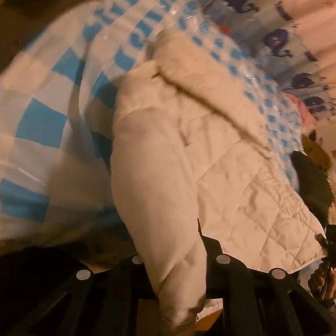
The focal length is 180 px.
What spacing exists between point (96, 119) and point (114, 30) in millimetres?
237

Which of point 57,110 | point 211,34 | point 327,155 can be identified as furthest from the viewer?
point 327,155

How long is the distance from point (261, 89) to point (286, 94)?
0.591m

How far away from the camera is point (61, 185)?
166 millimetres

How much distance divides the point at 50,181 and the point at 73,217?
0.046m

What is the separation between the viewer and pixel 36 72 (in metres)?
0.163

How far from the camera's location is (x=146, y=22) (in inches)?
16.42

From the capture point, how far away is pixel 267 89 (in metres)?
0.863

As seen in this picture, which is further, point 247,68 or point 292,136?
point 292,136

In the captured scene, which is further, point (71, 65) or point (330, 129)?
point (330, 129)

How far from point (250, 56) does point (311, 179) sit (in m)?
0.818

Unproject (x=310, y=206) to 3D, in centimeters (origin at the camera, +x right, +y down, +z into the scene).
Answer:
(59.5, 15.2, 58.6)

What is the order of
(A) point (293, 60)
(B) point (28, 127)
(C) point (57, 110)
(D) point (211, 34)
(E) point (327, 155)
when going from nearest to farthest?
(B) point (28, 127), (C) point (57, 110), (D) point (211, 34), (A) point (293, 60), (E) point (327, 155)

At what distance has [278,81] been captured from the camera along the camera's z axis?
1091 mm

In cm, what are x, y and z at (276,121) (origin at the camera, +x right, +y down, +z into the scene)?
(57.6, -26.0, 84.1)

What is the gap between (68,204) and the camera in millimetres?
168

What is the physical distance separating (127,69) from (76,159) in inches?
7.46

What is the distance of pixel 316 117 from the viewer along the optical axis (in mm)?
1350

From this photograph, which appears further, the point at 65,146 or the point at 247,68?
the point at 247,68

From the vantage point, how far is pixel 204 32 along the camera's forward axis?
0.637 metres

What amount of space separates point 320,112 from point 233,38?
1166 mm

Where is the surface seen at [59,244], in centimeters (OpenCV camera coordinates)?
(-12.6, 8.4, 17.1)

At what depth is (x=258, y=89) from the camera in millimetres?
815
